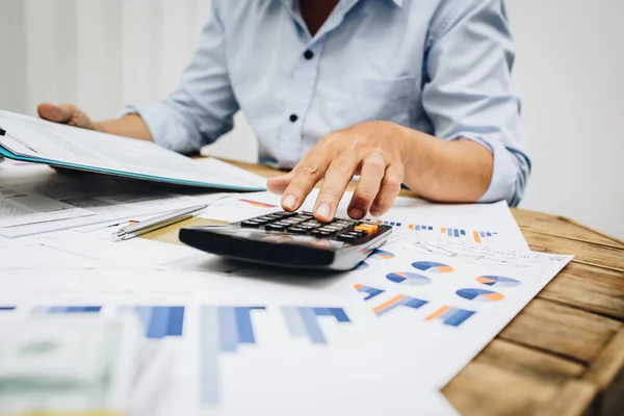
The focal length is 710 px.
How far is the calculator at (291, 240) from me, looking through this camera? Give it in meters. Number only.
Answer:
0.58
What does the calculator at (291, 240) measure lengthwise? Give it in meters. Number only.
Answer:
0.17
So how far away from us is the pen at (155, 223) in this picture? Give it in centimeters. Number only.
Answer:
72
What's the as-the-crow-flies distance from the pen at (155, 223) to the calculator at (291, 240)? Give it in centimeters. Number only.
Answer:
20
